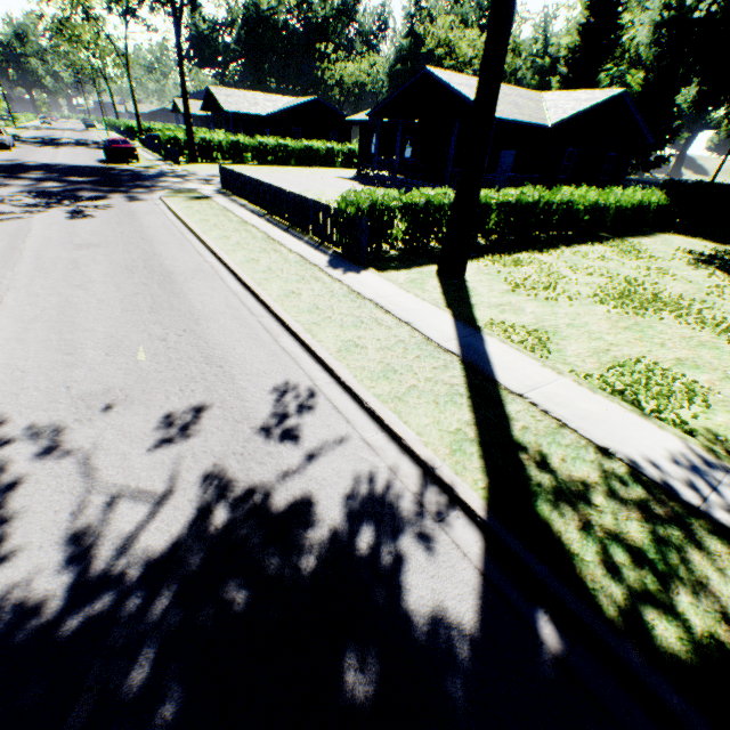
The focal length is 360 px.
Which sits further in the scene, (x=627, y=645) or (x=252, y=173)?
(x=252, y=173)

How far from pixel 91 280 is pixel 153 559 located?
7.59 m

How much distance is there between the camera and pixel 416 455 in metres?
4.28

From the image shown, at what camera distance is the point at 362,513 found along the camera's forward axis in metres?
3.65

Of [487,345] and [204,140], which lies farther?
[204,140]

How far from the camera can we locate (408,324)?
7254 millimetres

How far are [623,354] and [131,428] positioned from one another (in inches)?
328

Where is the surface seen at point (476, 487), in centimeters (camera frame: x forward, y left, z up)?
(389, -119, -131)

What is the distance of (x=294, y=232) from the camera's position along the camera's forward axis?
1320 centimetres

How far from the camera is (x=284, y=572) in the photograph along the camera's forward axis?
10.2ft

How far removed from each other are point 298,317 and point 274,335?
0.70m

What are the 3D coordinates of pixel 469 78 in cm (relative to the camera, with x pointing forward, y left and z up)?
(2148, -614, 1689)

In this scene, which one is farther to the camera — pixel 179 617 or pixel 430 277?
pixel 430 277

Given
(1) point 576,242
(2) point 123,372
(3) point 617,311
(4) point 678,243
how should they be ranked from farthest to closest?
(4) point 678,243
(1) point 576,242
(3) point 617,311
(2) point 123,372

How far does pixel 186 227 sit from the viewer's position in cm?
1302

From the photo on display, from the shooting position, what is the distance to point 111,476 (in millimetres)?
3787

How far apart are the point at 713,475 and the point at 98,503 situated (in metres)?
6.74

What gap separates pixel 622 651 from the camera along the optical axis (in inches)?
106

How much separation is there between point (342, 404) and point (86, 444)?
303cm

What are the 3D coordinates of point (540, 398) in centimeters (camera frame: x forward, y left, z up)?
(541, -259, -50)

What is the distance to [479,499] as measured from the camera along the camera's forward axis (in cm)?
377

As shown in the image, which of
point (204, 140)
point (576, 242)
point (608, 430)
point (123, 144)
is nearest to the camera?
point (608, 430)

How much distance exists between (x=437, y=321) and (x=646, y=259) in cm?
1195
